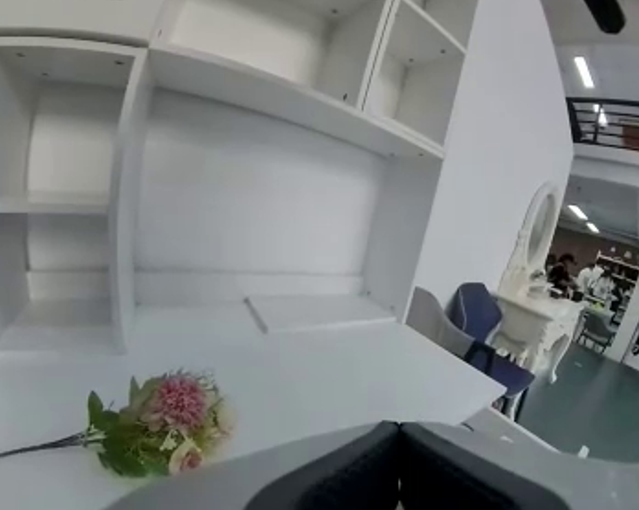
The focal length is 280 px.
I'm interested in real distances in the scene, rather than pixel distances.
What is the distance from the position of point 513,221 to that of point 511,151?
0.447 meters

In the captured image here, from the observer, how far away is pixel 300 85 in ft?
1.612

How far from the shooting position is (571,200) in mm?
3865

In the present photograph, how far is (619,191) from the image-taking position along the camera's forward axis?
8.303 ft

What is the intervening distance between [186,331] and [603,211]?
627.7cm

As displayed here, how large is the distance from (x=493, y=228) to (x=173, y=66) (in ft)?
4.997

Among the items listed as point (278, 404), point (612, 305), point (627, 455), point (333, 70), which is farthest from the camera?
point (612, 305)

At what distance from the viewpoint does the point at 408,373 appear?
0.545m

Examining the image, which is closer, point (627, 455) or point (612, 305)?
point (627, 455)

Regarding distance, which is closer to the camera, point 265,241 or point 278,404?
point 278,404

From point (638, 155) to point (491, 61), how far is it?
3434 mm

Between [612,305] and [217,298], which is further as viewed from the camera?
[612,305]

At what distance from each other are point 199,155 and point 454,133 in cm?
95.3

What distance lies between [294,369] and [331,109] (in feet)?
1.743

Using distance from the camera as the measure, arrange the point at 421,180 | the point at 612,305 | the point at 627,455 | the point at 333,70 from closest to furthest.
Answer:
the point at 333,70 < the point at 421,180 < the point at 627,455 < the point at 612,305

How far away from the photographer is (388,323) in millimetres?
789

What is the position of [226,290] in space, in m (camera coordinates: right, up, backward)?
(-0.259, -0.095, -0.782)

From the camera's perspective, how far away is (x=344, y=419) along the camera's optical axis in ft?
1.319

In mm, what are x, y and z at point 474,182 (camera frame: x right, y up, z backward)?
(716, 367, -1169)

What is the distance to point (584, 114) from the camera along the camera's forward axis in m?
2.833

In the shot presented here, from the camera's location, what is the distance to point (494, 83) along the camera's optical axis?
1058mm

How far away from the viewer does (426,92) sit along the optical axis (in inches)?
29.17

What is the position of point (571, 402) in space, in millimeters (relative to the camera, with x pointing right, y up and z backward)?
(2028, -1224, -1469)
